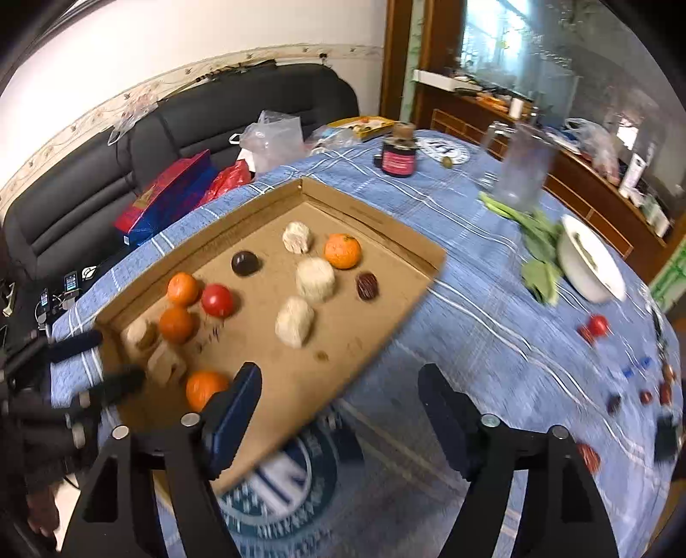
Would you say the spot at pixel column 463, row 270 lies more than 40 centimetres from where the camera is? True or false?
false
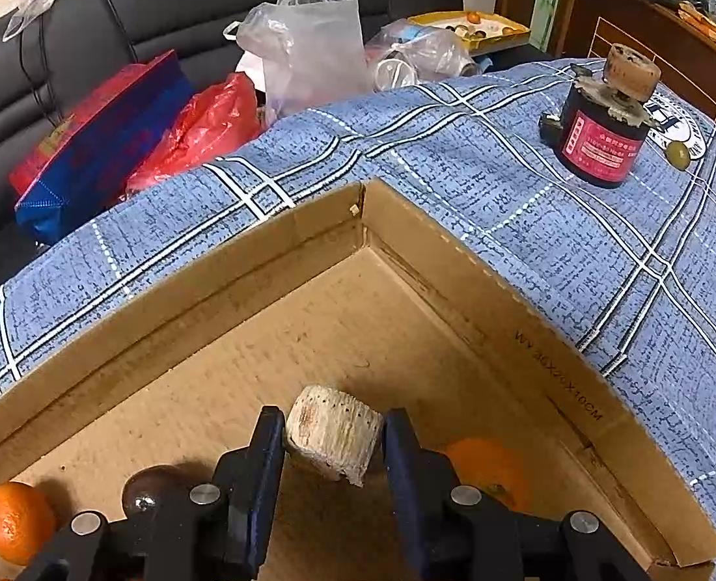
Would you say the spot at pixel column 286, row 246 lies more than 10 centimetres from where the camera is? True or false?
true
